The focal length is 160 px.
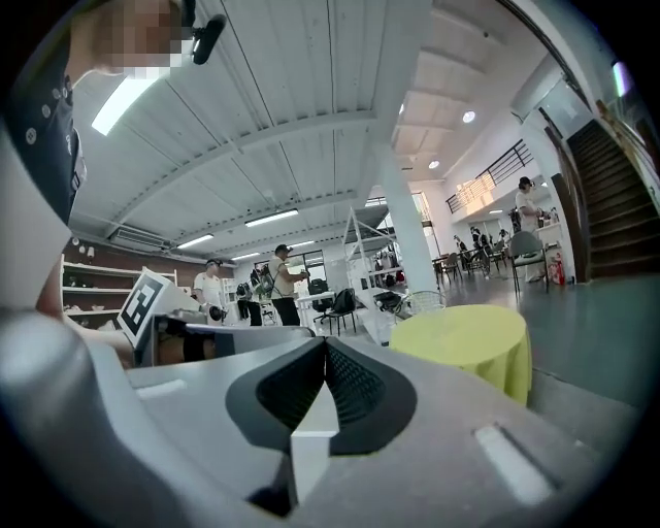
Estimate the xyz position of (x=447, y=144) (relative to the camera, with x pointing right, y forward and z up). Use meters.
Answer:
(5.200, 4.829, 5.078)

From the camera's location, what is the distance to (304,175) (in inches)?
97.57

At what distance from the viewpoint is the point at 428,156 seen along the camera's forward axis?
553.7cm

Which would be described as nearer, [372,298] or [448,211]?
[372,298]

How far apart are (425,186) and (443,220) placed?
5.997 ft

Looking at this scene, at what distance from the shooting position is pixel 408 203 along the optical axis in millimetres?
1545

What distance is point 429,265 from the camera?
145.7 centimetres

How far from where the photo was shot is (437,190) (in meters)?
6.090

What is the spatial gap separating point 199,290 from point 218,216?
191.7 centimetres

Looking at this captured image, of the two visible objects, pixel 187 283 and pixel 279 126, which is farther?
pixel 187 283

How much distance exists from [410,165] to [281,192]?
568.7cm

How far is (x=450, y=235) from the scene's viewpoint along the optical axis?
5.818m

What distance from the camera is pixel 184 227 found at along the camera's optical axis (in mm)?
2976

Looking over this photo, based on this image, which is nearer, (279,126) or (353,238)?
(279,126)

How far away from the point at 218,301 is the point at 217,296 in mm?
85

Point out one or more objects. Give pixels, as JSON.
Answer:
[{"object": "table", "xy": [468, 341]}]

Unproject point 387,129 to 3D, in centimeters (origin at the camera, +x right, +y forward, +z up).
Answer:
(70.5, 144.5, 155.7)

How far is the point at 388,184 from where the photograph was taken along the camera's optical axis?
1.636 meters
